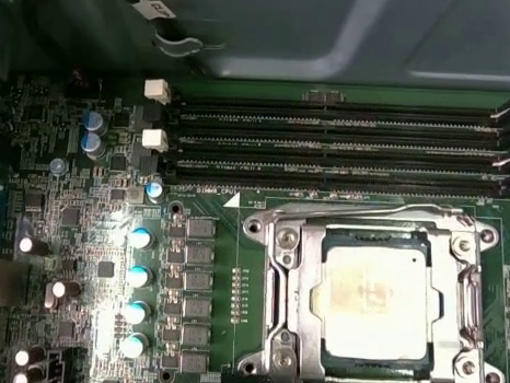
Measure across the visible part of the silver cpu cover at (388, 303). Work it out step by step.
True size ≈ 8.3 cm
Edges: (265, 302), (481, 304)
Apparent size = √((481 − 265)² + (304 − 302)²) = 216 px
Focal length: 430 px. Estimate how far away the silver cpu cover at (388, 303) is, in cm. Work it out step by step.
Distance = focal length × true size ÷ apparent size = 430 × 8.3 ÷ 216 = 16.5 cm
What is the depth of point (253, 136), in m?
0.178
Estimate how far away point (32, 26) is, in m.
0.141
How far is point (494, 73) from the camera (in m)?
0.174
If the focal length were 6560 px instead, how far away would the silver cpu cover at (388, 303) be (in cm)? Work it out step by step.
Distance = focal length × true size ÷ apparent size = 6560 × 8.3 ÷ 216 = 252.1 cm
